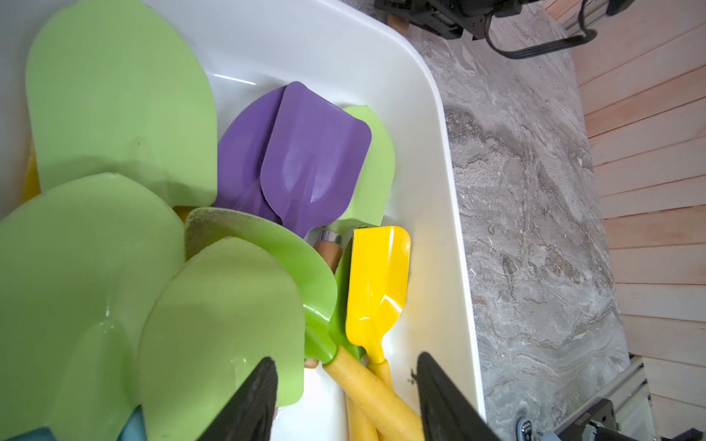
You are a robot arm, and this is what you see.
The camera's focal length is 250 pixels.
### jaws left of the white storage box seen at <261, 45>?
No.

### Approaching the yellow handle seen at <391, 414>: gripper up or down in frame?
Down.

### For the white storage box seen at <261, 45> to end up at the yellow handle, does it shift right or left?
Right.

